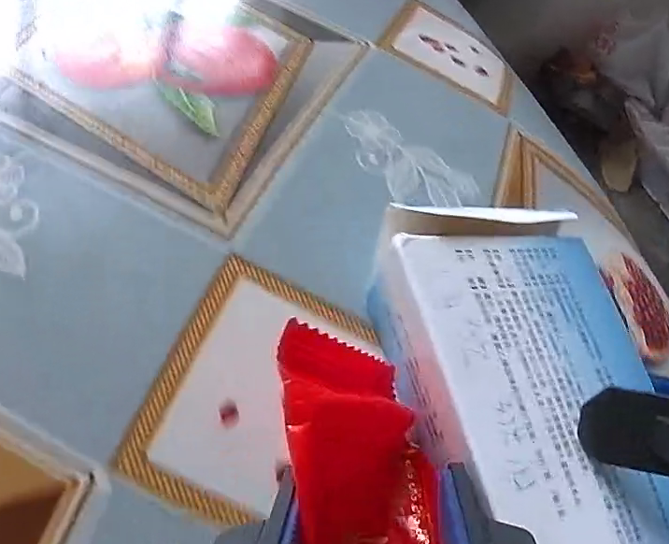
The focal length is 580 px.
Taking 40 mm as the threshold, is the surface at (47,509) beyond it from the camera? Yes.
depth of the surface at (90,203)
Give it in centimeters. About 15.3 cm.
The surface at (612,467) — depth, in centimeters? Somewhere near 12.4 cm.
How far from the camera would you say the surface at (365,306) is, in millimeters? About 164 mm from the camera.
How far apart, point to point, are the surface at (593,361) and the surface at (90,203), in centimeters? My estimate is 14.7 cm.
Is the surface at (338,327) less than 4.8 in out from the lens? No.
